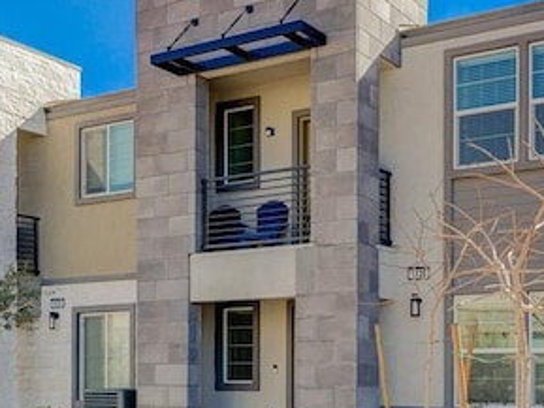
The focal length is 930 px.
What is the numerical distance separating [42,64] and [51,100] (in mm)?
761

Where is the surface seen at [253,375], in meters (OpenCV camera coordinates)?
(-0.30, 2.78, 15.02)

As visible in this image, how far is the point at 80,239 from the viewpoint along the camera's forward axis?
57.3 feet

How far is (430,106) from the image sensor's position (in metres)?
13.6

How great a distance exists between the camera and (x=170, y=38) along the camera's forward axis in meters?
15.1

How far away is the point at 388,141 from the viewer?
1390 centimetres

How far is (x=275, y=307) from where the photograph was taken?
14.9 meters

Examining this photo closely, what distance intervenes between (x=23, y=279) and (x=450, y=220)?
6986 mm

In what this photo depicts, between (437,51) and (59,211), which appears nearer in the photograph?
(437,51)

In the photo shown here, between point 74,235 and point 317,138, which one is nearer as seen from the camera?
point 317,138

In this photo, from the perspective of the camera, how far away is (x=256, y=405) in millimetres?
14917

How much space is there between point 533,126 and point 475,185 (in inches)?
44.6

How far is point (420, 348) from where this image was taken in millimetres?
13174

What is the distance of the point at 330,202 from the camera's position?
13128 mm

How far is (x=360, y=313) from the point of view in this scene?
12.8 meters

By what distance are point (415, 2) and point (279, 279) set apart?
16.2 feet

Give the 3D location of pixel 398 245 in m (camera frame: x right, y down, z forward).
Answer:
(1.87, 0.61, 13.66)

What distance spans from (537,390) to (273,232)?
4531 mm

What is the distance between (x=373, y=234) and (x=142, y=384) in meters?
4.57

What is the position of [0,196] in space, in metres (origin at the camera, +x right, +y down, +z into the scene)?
(-5.07, -0.13, 17.74)

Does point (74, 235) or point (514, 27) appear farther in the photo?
point (74, 235)

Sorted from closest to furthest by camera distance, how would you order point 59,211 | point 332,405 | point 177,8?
point 332,405 < point 177,8 < point 59,211

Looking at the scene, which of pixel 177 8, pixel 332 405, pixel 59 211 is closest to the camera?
pixel 332 405
